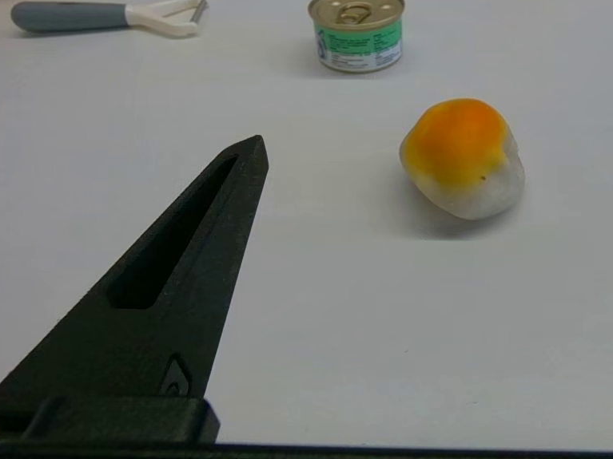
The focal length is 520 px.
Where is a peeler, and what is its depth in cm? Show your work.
Pixel: (40, 17)
Opposite edges: (14, 22), (200, 16)
Size in pixels = sqrt((200 - 14)**2 + (22 - 16)**2) = 186 px
Real size ~ 18.8 cm
Depth = focal length * real size / size in pixels = 520 * 18.8 / 186 = 52.6 cm
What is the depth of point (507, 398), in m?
0.23
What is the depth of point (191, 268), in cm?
8.9
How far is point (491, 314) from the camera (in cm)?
26.3
